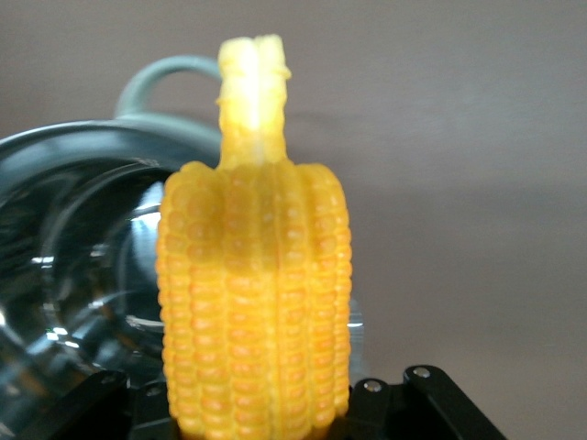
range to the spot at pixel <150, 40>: 27.6 centimetres
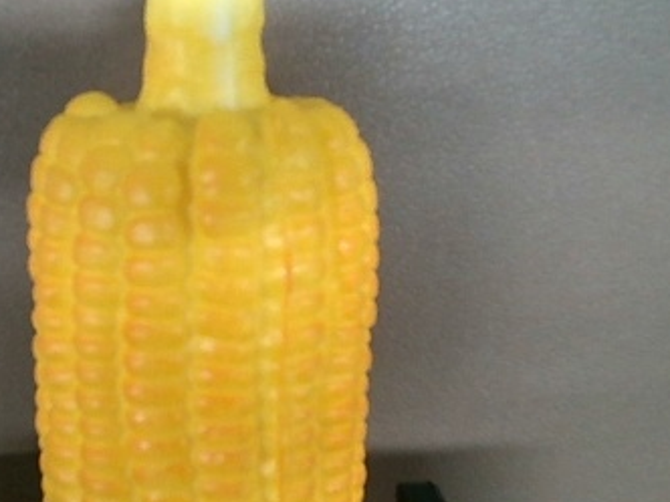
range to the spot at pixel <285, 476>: 11.0 centimetres
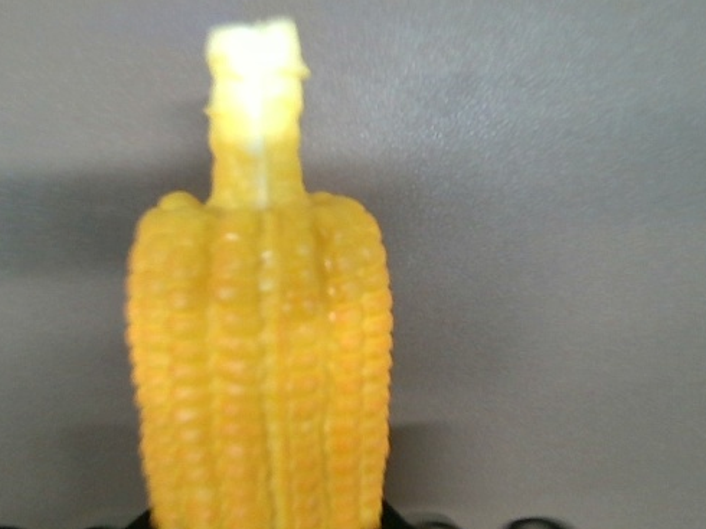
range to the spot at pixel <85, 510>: 16.8 centimetres
